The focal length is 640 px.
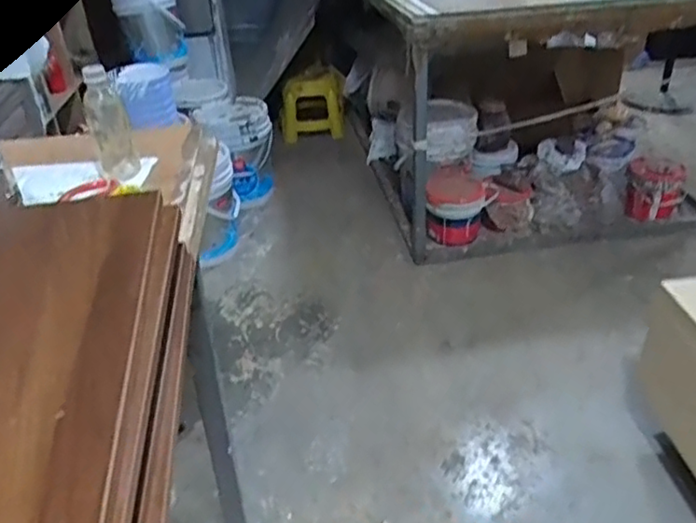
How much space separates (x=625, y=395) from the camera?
169.7 centimetres

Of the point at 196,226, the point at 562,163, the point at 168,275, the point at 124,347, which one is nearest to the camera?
the point at 124,347

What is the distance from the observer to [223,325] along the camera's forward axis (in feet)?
6.441

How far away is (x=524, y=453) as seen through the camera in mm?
1536

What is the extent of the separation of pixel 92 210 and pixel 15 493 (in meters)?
0.369

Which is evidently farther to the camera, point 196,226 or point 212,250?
point 212,250

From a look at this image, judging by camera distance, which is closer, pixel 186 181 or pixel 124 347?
pixel 124 347

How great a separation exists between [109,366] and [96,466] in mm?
91

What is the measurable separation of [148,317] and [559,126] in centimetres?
216.6

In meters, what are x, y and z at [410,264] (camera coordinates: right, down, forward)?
(0.213, 0.011, 2.188)

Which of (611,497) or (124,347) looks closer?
(124,347)

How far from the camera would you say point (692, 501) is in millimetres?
1326

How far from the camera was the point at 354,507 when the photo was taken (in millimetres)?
1452

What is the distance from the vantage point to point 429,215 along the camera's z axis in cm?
223.5

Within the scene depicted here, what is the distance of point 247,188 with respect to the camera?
2.468 metres

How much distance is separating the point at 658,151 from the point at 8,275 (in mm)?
2493

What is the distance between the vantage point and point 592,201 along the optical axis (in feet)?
7.306

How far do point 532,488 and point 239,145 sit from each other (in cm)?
161.5

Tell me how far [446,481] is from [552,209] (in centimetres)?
114.7

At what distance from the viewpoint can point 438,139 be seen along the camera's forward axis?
7.238 feet

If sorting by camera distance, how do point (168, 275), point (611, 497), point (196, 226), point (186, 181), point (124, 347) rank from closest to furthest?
point (124, 347) < point (168, 275) < point (196, 226) < point (186, 181) < point (611, 497)

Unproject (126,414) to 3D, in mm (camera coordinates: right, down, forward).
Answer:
(-154, 106, 442)

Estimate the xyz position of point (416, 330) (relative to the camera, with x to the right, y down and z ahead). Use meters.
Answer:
(0.203, 0.203, 1.890)
